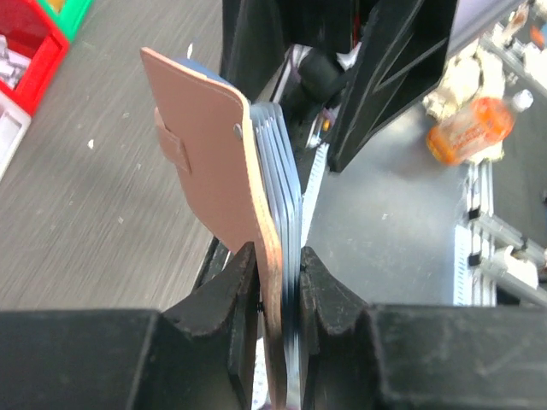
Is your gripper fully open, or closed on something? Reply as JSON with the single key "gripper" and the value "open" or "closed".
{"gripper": "closed"}
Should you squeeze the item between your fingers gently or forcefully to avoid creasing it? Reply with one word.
Gently
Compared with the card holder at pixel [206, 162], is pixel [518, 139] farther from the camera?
Yes.
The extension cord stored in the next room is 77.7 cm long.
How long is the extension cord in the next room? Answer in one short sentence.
The extension cord is 77.7 cm long.
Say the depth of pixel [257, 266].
12.3 centimeters.
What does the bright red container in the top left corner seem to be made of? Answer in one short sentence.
It seems to be made of plastic.
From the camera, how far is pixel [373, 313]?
3.9 centimeters.
